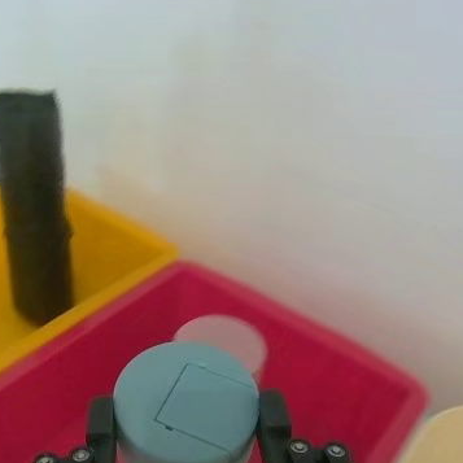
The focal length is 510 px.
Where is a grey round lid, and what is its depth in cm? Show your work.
Location: (186, 396)
Opposite edges: (116, 416), (256, 416)
Apparent size = 256 - 116 = 140 px
Physical size ≈ 4.4 cm
Depth = focal length × physical size / apparent size = 510 × 4.4 / 140 = 16.0 cm
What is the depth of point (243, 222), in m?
0.38
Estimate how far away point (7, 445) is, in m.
0.28
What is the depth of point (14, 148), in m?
0.29
